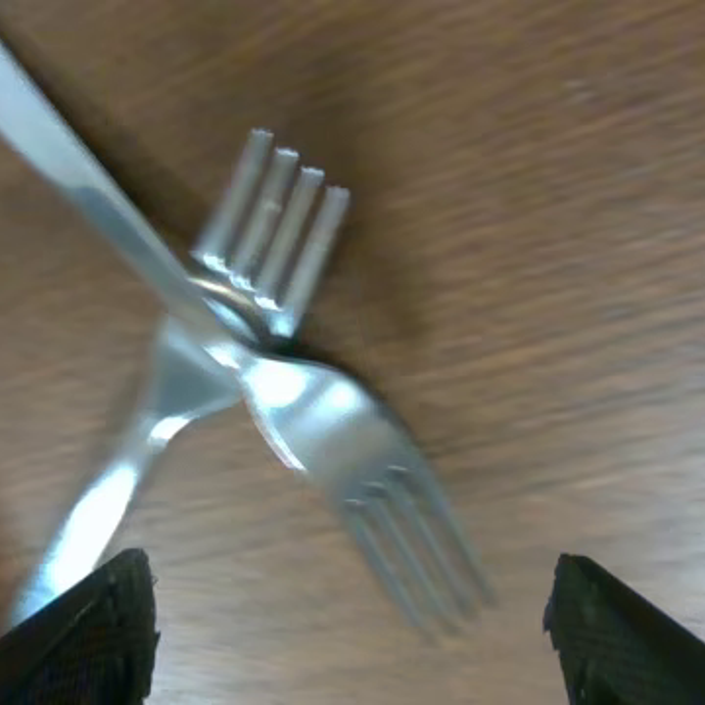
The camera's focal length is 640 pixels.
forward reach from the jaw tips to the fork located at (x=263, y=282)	6.1 centimetres
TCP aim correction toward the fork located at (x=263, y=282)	1.9 centimetres to the left, then 2.7 centimetres up
